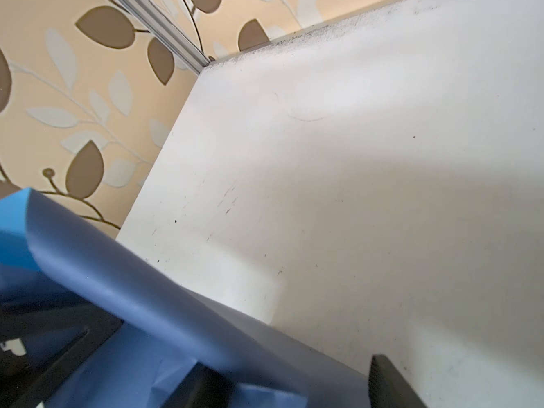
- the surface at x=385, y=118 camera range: 25.5 cm
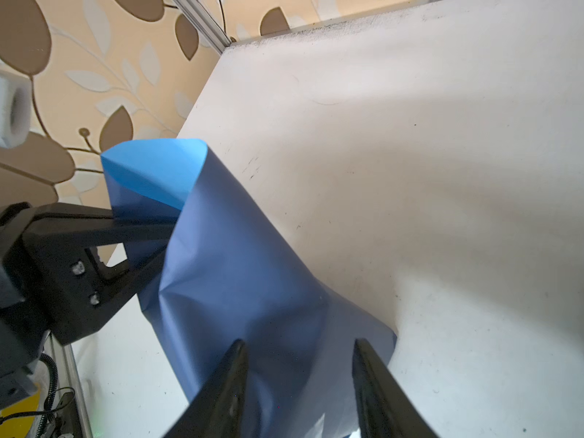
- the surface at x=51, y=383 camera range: 45.1 cm
